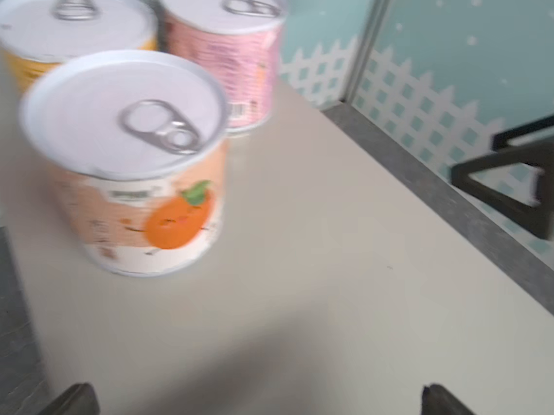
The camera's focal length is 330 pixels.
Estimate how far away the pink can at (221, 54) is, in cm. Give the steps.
Actual size ≈ 6.7 cm
Edges: (167, 46), (278, 63)
Size in pixels = √((278 - 167)² + (63 - 46)²) = 112 px
Depth = focal length × actual size / size in pixels = 330 × 6.7 / 112 = 19.7 cm
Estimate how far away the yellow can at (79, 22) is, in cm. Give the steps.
Actual size ≈ 7.4 cm
Edges: (2, 48), (142, 2)
Size in pixels = √((142 - 2)² + (48 - 2)²) = 147 px
Depth = focal length × actual size / size in pixels = 330 × 7.4 / 147 = 16.6 cm
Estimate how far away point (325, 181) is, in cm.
20.5
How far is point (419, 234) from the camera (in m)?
0.188
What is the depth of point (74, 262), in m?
0.152
